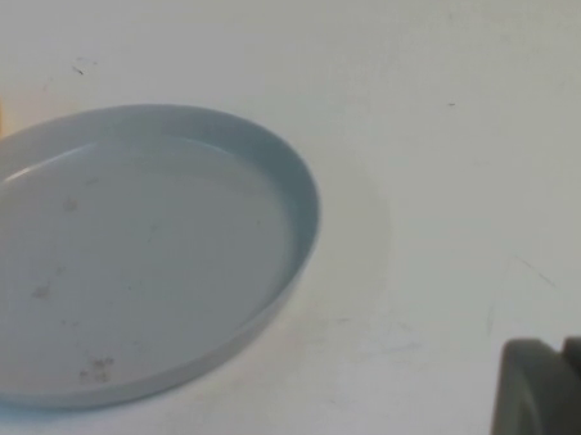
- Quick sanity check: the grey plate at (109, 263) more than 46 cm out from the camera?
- Nope.
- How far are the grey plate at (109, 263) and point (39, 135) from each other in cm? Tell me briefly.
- Approximately 9.9 cm.
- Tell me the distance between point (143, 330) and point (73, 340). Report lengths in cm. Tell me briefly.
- Close to 2.7 cm.
